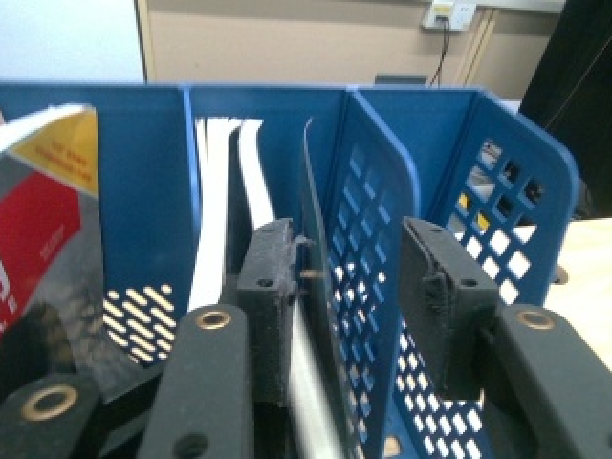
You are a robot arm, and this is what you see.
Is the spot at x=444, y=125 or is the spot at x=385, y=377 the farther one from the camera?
spot at x=444, y=125

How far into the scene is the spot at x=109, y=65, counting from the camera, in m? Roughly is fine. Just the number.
1.24

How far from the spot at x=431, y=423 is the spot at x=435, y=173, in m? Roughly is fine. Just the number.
0.20

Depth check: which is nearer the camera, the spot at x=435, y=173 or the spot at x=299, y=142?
spot at x=299, y=142

